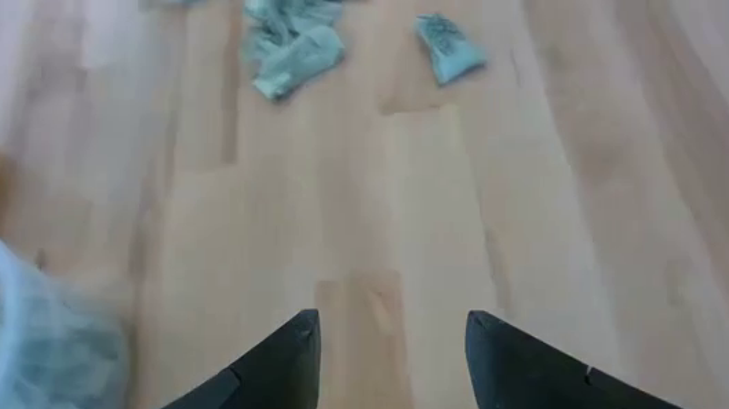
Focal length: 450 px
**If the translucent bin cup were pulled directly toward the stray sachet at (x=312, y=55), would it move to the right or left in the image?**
Right.

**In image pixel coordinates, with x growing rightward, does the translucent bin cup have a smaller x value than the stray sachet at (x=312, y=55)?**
Yes.

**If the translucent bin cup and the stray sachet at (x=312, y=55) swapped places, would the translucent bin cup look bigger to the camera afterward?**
No.

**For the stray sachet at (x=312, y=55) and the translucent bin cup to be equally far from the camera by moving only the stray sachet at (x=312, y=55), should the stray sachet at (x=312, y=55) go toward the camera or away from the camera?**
Toward the camera.

